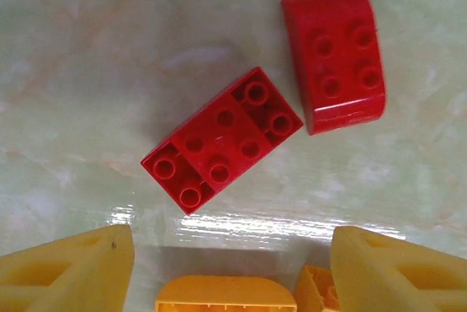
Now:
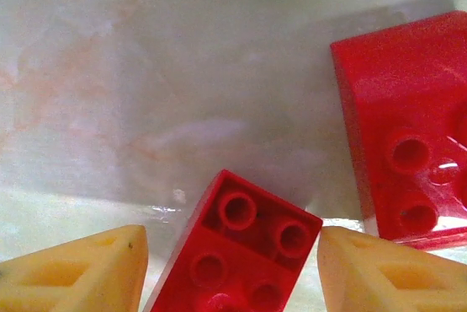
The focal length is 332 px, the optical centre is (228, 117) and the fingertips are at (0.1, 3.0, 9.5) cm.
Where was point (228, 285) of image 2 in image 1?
[232, 132]
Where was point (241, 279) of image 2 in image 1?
[241, 133]
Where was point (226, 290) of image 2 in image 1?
[231, 135]
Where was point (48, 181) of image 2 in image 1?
[88, 92]
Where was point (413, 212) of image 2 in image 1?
[330, 86]
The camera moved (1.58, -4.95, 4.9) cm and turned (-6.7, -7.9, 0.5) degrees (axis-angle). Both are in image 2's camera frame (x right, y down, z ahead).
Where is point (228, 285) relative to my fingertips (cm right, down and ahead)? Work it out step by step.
Match in image 1: (232, 132)
Lens distortion: small
With the camera's turn undone = (232, 132) rotated by (6.7, 7.9, -0.5) degrees = (278, 93)
Shift in y = 93 - 285 = -192 px
Pixels from centre = 93 - 117 = -24 px
Depth = (focal length * move down - pixels from centre * move ahead) / shift = (332 * (-4.95) - (-24) * 4.9) / (-192) = (-1643.4 - (-117.6)) / (-192) = -1525.8 / (-192) = 7.9 cm
Right of the camera = (x - centre x) * depth / focal length = (228 - 228) * 7.9 / 332 = 0.0 cm
Down from the camera = (y - centre y) * depth / focal length = (285 - 117) * 7.9 / 332 = 4.0 cm
From the fingertips = (right, down, depth) - fingertips = (0.0, 4.0, 7.9) - (0.1, 3.0, 9.5) = (-0.1, 1.0, -1.6) cm
Would the fingertips close on that exact spot? yes
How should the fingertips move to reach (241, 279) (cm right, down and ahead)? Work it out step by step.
Match in image 1: (241, 133)
Lens distortion: small
With the camera's turn undone = (241, 133) rotated by (6.7, 7.9, -0.5) degrees = (287, 94)
Shift in y = 94 - 279 = -185 px
Pixels from centre = 94 - 117 = -23 px
Depth = (focal length * move down - pixels from centre * move ahead) / shift = (332 * (-4.95) - (-23) * 4.9) / (-185) = (-1643.4 - (-112.7)) / (-185) = -1530.7 / (-185) = 8.3 cm
Right of the camera = (x - centre x) * depth / focal length = (241 - 228) * 8.3 / 332 = 0.3 cm
Down from the camera = (y - centre y) * depth / focal length = (279 - 117) * 8.3 / 332 = 4.1 cm
From the fingertips = (right, down, depth) - fingertips = (0.3, 4.1, 8.3) - (0.1, 3.0, 9.5) = (0.2, 1.1, -1.2) cm
Would the fingertips close on that exact spot? yes
